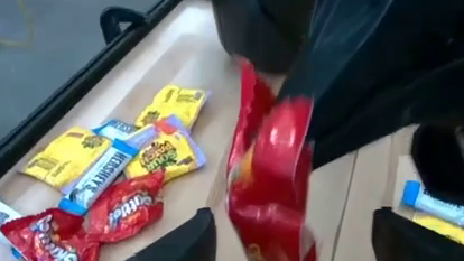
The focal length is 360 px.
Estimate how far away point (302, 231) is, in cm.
8.5
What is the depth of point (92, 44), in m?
2.12
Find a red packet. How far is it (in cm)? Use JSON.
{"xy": [127, 208], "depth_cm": 34.2}
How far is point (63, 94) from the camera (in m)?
0.46
